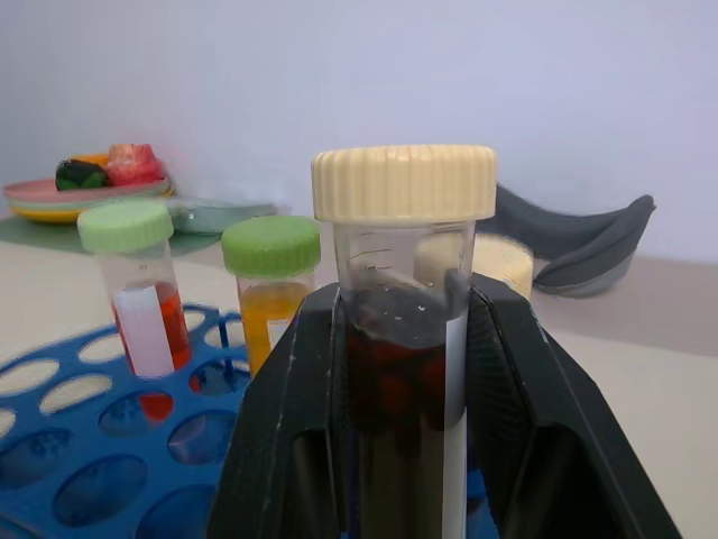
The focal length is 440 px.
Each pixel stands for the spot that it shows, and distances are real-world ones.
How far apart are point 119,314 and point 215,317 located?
63 millimetres

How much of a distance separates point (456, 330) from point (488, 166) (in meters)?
0.028

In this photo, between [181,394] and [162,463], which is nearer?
[162,463]

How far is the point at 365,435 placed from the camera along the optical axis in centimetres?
8.2

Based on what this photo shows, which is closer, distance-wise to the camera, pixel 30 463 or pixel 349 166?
pixel 349 166

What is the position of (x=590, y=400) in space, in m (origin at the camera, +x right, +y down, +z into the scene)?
(0.032, 0.018, 0.060)

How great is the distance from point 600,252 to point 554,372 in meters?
0.378

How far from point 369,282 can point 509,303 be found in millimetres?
25

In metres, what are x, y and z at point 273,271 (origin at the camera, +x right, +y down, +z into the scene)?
(-0.029, 0.001, 0.162)

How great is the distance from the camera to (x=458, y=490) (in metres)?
0.087

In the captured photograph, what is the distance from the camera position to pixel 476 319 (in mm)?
80

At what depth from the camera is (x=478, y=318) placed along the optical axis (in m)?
0.079

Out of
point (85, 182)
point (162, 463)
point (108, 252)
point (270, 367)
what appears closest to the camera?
point (270, 367)

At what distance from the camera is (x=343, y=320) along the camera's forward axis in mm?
81

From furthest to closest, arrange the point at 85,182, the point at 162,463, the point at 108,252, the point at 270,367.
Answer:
the point at 85,182 > the point at 108,252 > the point at 162,463 > the point at 270,367

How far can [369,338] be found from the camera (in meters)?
0.077

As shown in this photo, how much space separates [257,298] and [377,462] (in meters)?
0.098

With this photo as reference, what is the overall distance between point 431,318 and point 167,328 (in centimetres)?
16.2

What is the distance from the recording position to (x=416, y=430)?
0.259ft

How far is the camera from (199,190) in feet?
2.284

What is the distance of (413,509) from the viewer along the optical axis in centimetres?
8.4

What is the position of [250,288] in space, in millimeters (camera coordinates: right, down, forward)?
(-39, 7, 167)

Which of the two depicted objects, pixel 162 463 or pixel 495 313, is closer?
pixel 495 313
